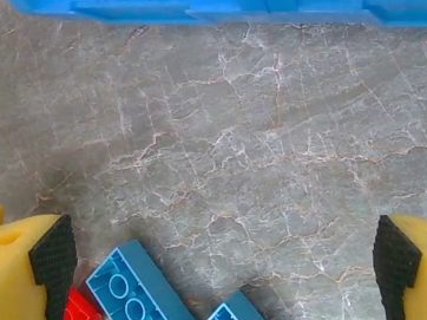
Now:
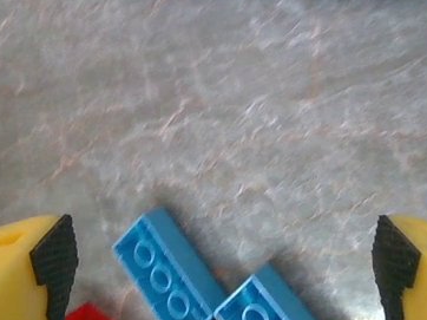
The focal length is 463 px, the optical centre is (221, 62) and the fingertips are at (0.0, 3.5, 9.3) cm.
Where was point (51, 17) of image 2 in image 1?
[27, 56]
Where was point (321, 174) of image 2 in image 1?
[288, 200]
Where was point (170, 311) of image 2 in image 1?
out of view
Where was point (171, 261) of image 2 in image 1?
[146, 291]
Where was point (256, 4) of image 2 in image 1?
[223, 40]
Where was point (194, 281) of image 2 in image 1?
[167, 312]
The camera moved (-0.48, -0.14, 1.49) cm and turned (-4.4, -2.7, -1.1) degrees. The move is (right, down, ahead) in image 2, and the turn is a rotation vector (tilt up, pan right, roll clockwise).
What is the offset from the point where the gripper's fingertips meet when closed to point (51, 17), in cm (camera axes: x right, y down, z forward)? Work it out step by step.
In image 1: (27, 56)
Lens distortion: small
With the camera's turn undone = (27, 56) rotated by (4.4, 2.7, 1.1) degrees = (52, 17)
Parallax in x = 52 - 51 = 1 px, too small to triangulate
Depth ~ 32.5 cm
Right of the camera ~ -12.1 cm
Down from the camera ~ -3.2 cm
Offset = (right, down, depth) - fingertips = (-12.1, -3.2, 32.5) - (0.0, 3.5, 9.3) = (-12.1, -6.7, 23.2) cm
If I closed now, would that point be between the fingertips? no
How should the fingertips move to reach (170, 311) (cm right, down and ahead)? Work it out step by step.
In image 1: out of view, so can't triangulate
Depth ~ 24.3 cm
Right of the camera = (x - centre x) * depth / focal length = (170 - 221) * 24.3 / 463 = -2.7 cm
Down from the camera = (y - centre y) * depth / focal length = (311 - 62) * 24.3 / 463 = 13.1 cm
Offset = (right, down, depth) - fingertips = (-2.7, 13.1, 24.3) - (0.0, 3.5, 9.3) = (-2.7, 9.6, 15.0) cm
If I closed now, would that point be between the fingertips? no
